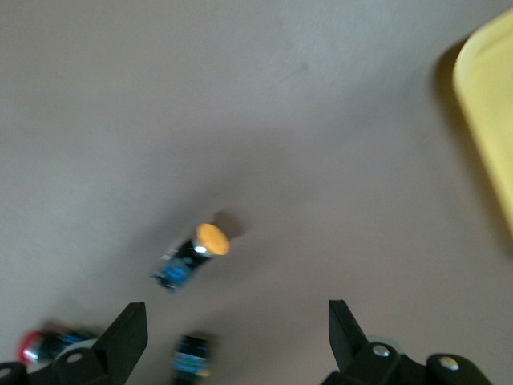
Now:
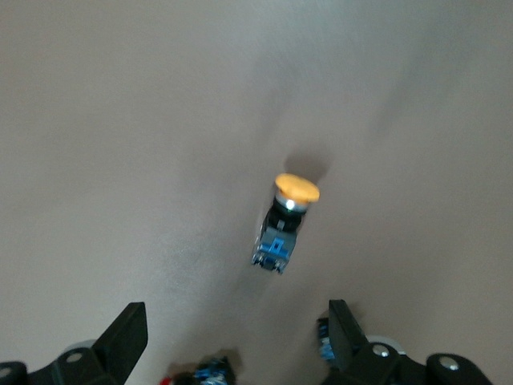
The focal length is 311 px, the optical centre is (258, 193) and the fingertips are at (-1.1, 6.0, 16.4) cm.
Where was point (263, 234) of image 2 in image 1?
[171, 259]
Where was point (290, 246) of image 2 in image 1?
[188, 279]
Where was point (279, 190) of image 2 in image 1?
[196, 236]
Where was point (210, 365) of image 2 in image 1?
[80, 335]
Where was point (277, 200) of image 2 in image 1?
[191, 243]
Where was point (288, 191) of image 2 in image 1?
[203, 240]
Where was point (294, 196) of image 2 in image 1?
[206, 246]
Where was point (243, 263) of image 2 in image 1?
[145, 268]
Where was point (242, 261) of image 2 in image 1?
[147, 268]
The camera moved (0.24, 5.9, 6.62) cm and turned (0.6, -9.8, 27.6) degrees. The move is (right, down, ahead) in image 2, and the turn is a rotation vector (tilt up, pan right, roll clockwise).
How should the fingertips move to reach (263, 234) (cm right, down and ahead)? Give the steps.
Same point in image 1: (171, 259)
Lens distortion: small
With the camera's turn undone = (171, 259) rotated by (-0.6, 9.8, -27.6) degrees = (264, 281)
Shift in y = 281 - 234 = 47 px
Pixels from centre = 281 - 193 = 88 px
Depth = (focal length * move down - pixels from centre * move ahead) / shift = (311 * 5.9 - 88 * 6.62) / 47 = (1834.9 - 582.56) / 47 = 1252.34 / 47 = 26.6 cm
Right of the camera = (x - centre x) * depth / focal length = (263 - 258) * 26.6 / 311 = 0.4 cm
Down from the camera = (y - centre y) * depth / focal length = (234 - 193) * 26.6 / 311 = 3.5 cm
Offset = (right, down, depth) - fingertips = (0.4, 3.5, 26.6) - (-1.1, 6.0, 16.4) = (1.5, -2.5, 10.2) cm
Between the fingers? no
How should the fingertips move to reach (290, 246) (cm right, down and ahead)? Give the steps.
Same point in image 1: (188, 279)
Lens distortion: small
With the camera's turn undone = (188, 279) rotated by (-0.6, 9.8, -27.6) degrees = (288, 291)
Shift in y = 291 - 246 = 45 px
Pixels from centre = 291 - 193 = 98 px
Depth = (focal length * move down - pixels from centre * move ahead) / shift = (311 * 5.9 - 98 * 6.62) / 45 = (1834.9 - 648.76) / 45 = 1186.14 / 45 = 26.4 cm
Right of the camera = (x - centre x) * depth / focal length = (290 - 258) * 26.4 / 311 = 2.7 cm
Down from the camera = (y - centre y) * depth / focal length = (246 - 193) * 26.4 / 311 = 4.5 cm
Offset = (right, down, depth) - fingertips = (2.7, 4.5, 26.4) - (-1.1, 6.0, 16.4) = (3.8, -1.5, 10.0) cm
Between the fingers? no
